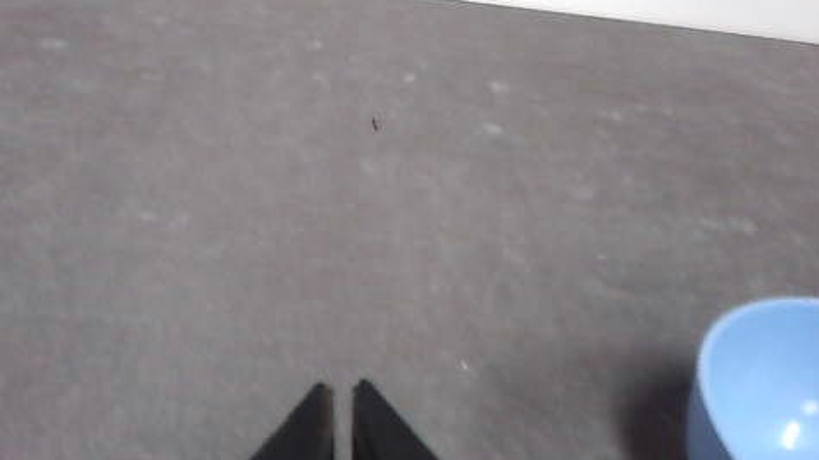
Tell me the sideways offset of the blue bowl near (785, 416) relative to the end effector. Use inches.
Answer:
It comes to 6.2 inches to the right.
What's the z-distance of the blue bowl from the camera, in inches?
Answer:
It's about 11.0 inches away.
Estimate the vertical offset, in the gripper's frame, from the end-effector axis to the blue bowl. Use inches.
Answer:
Should be 3.7 inches down.
